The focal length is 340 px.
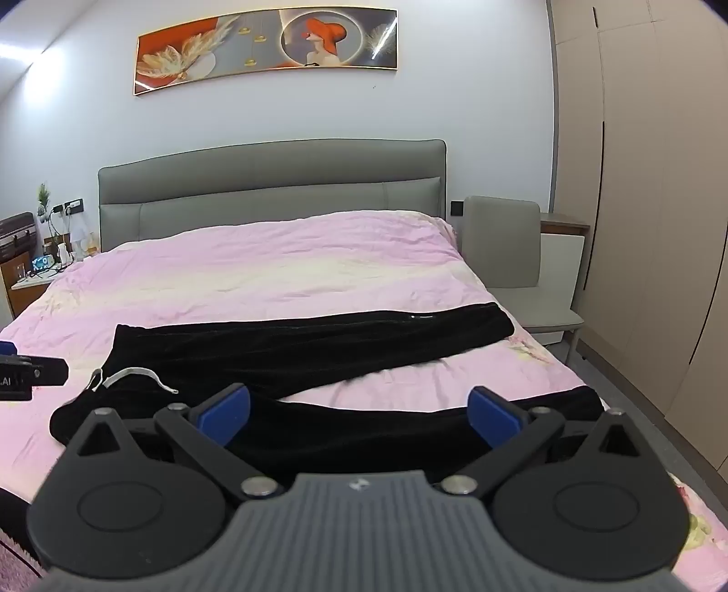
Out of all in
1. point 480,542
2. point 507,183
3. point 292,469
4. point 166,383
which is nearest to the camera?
point 480,542

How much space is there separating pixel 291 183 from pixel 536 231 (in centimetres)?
111.0

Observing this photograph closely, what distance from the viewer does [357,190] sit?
4.807ft

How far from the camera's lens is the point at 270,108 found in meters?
1.407

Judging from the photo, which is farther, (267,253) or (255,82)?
(255,82)

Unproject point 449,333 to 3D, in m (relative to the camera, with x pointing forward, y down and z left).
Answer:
(0.686, 0.058, -0.183)

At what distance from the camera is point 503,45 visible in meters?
1.337

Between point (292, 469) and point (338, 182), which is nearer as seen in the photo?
point (292, 469)

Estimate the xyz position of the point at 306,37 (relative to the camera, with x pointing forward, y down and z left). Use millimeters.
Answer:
(1271, -1316, 270)

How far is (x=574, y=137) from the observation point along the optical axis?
4.572ft

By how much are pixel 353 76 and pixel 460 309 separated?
131.7cm

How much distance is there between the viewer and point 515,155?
160.0 cm

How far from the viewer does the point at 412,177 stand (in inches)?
58.91

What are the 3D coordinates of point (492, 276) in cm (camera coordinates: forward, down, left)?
(135.5, -12.1, -55.6)

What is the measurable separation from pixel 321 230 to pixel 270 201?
1.251 feet

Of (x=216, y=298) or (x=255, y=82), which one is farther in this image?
(x=255, y=82)

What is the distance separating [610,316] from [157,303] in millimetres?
1870

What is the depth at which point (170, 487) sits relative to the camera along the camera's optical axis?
0.050 metres

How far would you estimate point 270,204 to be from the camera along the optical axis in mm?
1427

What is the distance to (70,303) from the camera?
83.8cm

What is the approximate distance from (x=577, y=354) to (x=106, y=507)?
199.8 cm

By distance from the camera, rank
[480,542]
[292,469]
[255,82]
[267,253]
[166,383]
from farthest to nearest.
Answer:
[255,82] → [267,253] → [166,383] → [292,469] → [480,542]

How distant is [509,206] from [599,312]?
2.469 feet
